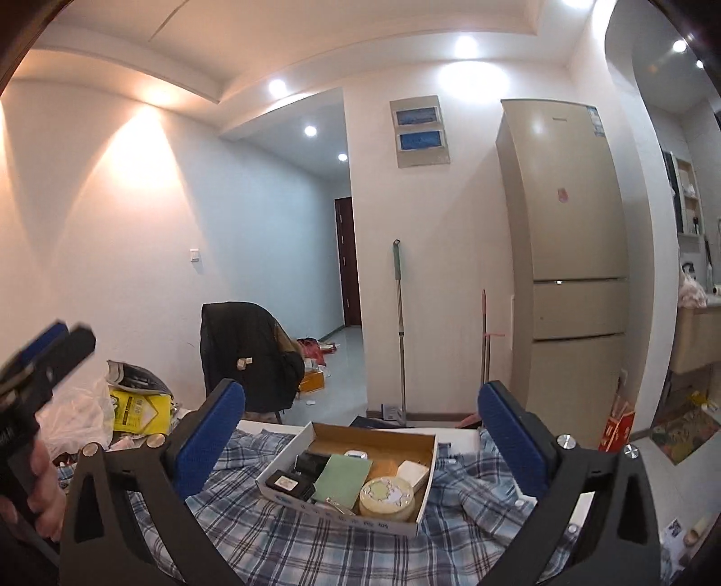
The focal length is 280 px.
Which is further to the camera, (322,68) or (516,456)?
(322,68)

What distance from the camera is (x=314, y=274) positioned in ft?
12.630

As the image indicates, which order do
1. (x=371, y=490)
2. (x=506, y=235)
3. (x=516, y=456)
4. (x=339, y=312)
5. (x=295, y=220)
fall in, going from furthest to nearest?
(x=339, y=312) → (x=295, y=220) → (x=506, y=235) → (x=371, y=490) → (x=516, y=456)

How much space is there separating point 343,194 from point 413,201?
317.5 centimetres

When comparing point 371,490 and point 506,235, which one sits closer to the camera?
point 371,490

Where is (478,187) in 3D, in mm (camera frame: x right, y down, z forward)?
(701, -667, 1425)

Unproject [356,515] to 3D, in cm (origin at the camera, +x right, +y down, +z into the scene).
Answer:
(-0.4, 29.2, 29.6)

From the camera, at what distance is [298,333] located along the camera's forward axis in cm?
336.4

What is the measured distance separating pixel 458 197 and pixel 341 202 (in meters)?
3.324

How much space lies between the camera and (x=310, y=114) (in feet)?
6.765

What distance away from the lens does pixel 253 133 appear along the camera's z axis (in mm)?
2128

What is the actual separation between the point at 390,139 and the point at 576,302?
141.9 cm

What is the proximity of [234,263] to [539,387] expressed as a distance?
2.500m

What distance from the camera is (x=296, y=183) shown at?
3401mm

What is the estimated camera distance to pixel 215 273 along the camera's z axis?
2.131 metres

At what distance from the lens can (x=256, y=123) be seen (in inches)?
77.87

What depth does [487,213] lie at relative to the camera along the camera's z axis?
56.43 inches

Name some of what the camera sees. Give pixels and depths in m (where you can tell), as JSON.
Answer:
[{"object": "shallow cardboard box", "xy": [426, 478]}, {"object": "fridge", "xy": [572, 253], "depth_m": 0.887}, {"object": "blue plaid cloth", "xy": [298, 546]}, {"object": "round yellow tin", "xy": [388, 496], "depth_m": 0.287}, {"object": "jacket", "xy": [248, 356], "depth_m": 1.490}, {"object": "yellow package", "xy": [135, 406], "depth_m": 0.508}]
